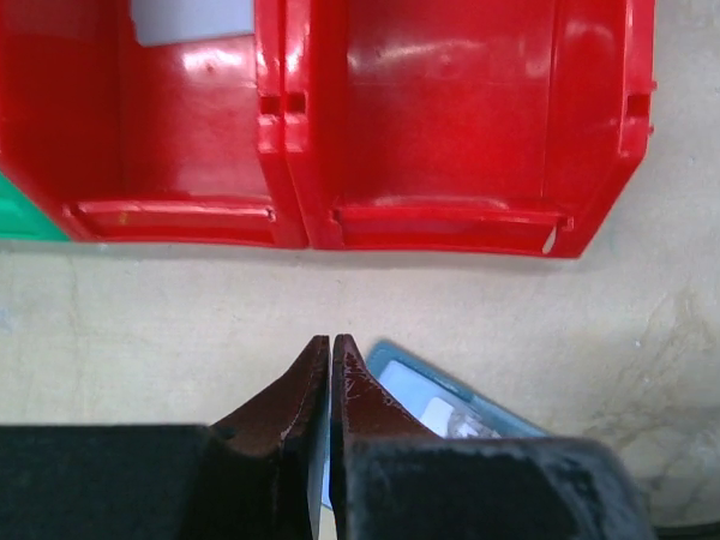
Point 551,387 is at a depth of 242 mm.
Straight-line distance, point 23,325 to point 427,243: 247 mm.
Between point 189,180 and point 427,243, the one lying at greater depth is point 189,180.
Of the two, point 360,108 and point 567,43, the one nearest the camera is point 567,43.
Judging by eye, point 420,22 is 224 mm from the camera.
Relative to the camera, point 23,325 sits at a depth of 276 mm.
